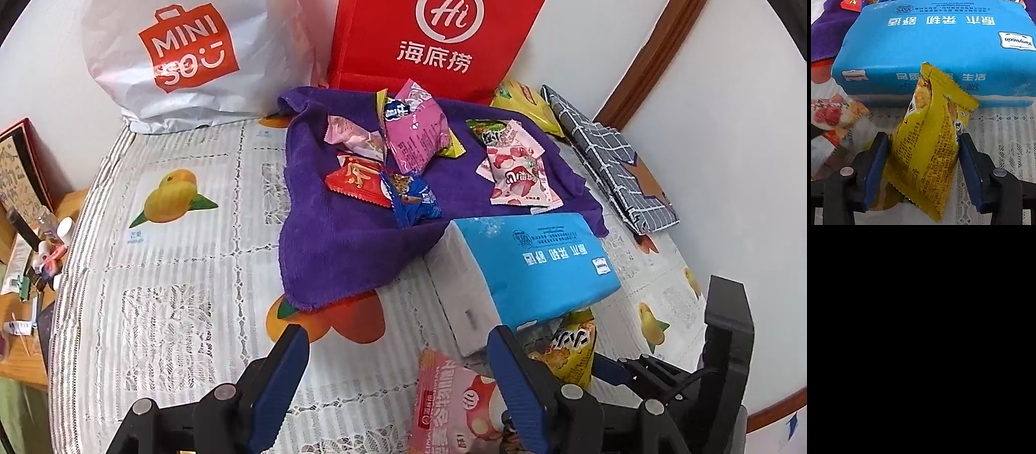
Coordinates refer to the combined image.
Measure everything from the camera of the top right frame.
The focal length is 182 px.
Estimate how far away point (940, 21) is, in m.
0.122
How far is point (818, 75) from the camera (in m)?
0.194
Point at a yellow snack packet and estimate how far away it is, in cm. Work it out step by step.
Location: (929, 150)
Edge pixels: (894, 130), (958, 150)
Apparent span = √((958 − 894)² + (150 − 130)²) = 67 px
True span ≈ 3.7 cm
Distance from the camera = focal length × true span / apparent span = 182 × 3.7 / 67 = 10.1 cm
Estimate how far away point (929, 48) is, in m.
0.112
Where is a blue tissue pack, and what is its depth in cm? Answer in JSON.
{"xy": [943, 44], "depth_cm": 11.2}
